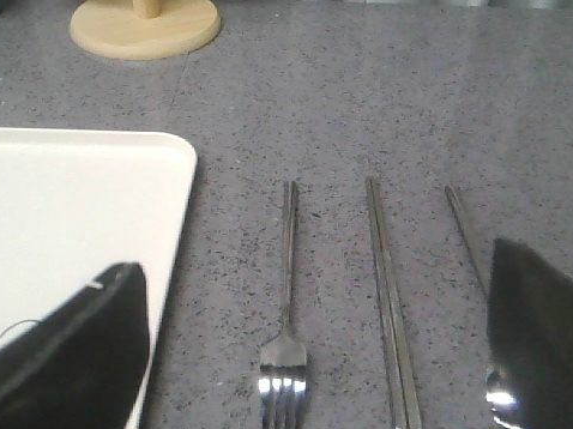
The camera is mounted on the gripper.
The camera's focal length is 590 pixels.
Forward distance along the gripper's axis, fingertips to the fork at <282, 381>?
139 mm
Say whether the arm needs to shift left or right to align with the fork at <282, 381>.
Left
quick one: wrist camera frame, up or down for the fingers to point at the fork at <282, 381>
Down
